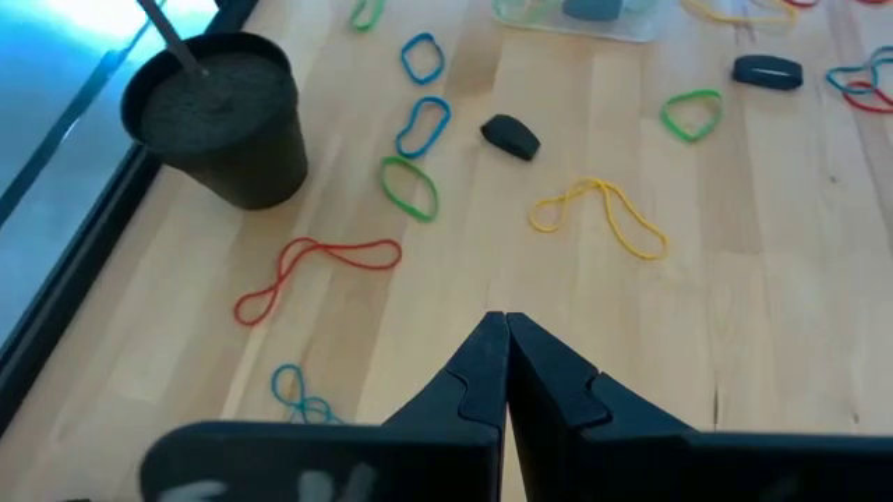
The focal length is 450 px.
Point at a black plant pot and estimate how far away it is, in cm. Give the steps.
Position in the image: (215, 124)
Endpoints: (190, 175), (271, 41)
Size in the image = √((271 − 190)² + (175 − 41)²) = 157 px
True size ≈ 11.9 cm
Depth = focal length × true size / size in the image = 450 × 11.9 / 157 = 34.1 cm
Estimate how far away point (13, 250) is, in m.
1.365
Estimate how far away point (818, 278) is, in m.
0.339
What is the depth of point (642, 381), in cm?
31.1
